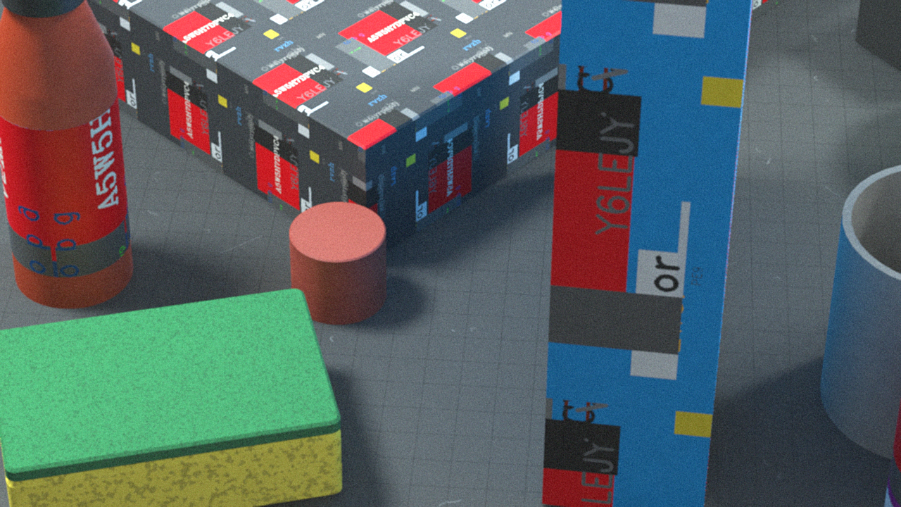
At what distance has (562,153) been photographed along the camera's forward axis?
0.786 metres

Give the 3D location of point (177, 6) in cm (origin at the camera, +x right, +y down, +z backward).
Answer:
(-10.7, -9.6, -101.6)

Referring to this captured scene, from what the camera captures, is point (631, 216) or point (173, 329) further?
point (173, 329)

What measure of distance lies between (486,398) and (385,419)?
0.122ft

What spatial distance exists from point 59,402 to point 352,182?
0.153 metres

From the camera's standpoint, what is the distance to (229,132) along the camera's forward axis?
100.4 cm

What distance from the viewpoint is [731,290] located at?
969 mm

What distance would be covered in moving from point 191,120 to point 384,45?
0.279 ft

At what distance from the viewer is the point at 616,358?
834 millimetres

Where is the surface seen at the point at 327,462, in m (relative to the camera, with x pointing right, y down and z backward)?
(-0.041, 0.070, -0.871)

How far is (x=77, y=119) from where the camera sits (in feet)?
2.977

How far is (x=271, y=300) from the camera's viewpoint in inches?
35.77

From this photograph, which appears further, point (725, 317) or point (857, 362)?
point (725, 317)

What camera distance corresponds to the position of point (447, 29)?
1.005 m

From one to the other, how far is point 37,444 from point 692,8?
0.265 m

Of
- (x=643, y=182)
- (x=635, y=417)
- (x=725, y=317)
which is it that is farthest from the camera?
(x=725, y=317)

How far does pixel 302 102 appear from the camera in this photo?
3.171ft

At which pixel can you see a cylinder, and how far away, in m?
[339,262], 0.933 m
